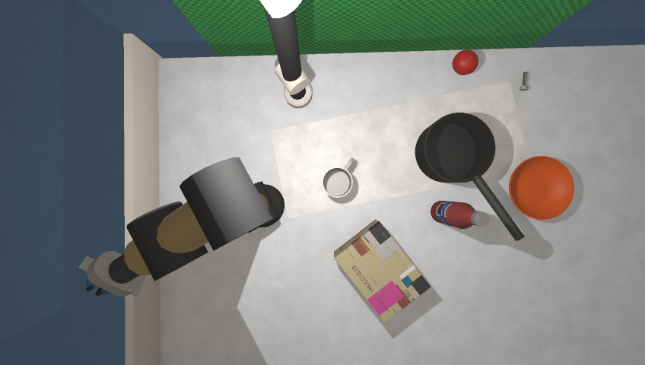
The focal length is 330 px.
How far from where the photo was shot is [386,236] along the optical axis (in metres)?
0.790

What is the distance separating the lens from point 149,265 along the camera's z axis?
1.600 feet

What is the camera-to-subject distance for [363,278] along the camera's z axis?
78.8cm

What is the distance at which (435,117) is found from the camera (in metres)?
0.882

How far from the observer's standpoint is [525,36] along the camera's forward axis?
132.3cm

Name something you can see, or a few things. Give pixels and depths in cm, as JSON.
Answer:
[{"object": "mug", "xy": [338, 181], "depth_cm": 87.9}, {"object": "bowl", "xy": [541, 188], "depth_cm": 86.7}, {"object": "box", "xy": [380, 270], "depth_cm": 78.8}, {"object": "pot", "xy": [462, 157], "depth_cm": 87.3}]

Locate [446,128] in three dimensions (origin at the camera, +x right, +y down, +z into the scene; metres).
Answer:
(0.332, -0.144, 0.876)

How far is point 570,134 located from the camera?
2.864 ft

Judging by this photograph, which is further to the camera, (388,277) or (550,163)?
(550,163)

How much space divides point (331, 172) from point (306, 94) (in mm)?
214

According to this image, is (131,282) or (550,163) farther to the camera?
(550,163)

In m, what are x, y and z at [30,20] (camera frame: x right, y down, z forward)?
(-1.442, -0.797, 1.609)

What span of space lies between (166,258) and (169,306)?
0.499 meters

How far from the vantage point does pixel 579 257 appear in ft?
2.836

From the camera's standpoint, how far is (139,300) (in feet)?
2.595

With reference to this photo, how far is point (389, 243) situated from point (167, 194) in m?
0.605

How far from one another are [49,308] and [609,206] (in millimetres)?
2262

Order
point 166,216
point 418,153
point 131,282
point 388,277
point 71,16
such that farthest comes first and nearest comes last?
point 71,16
point 418,153
point 388,277
point 131,282
point 166,216
